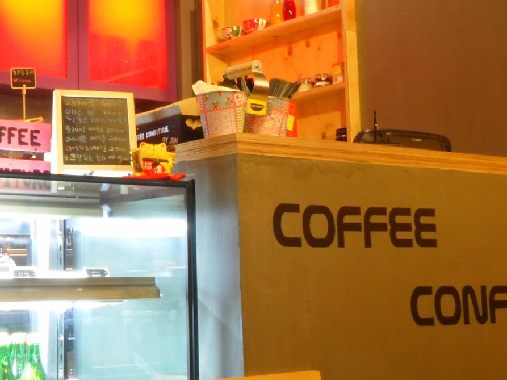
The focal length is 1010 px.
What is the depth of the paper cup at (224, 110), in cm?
221.8
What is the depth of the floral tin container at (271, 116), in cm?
234.8
